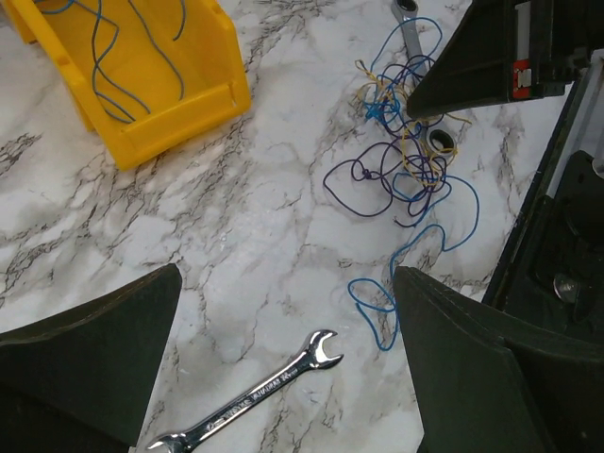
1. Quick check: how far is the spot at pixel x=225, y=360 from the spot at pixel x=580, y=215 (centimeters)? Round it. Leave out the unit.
38
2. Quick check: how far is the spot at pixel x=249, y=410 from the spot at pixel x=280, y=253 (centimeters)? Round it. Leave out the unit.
12
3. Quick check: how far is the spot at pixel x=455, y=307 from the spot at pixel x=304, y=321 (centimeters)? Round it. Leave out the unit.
20
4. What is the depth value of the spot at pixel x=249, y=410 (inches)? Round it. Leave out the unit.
10
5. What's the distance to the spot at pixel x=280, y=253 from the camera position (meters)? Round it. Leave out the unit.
0.30
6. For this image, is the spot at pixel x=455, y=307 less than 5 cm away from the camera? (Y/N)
N
